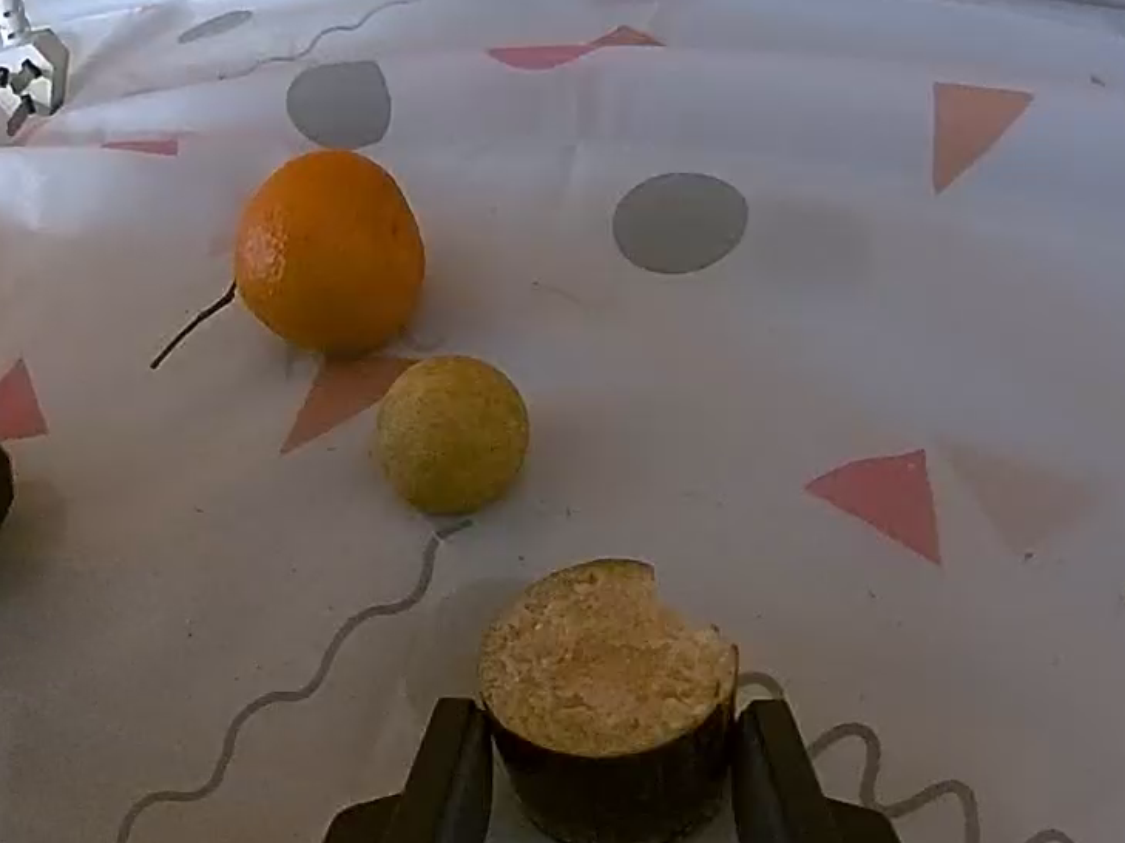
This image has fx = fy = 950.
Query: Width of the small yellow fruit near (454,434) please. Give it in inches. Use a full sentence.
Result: Width-wise, the small yellow fruit near (454,434) comes in at 1.0 inches.
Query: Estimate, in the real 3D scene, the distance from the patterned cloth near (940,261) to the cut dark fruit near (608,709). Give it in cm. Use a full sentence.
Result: Going straight from the patterned cloth near (940,261) to the cut dark fruit near (608,709) covers 13.8 centimeters.
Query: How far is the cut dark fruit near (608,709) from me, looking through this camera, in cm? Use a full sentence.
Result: Along the camera's viewing axis, the cut dark fruit near (608,709) is 11.1 centimeters out.
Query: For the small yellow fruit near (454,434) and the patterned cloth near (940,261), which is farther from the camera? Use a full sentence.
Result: Out of the small yellow fruit near (454,434) and the patterned cloth near (940,261), the one further from the camera is the patterned cloth.
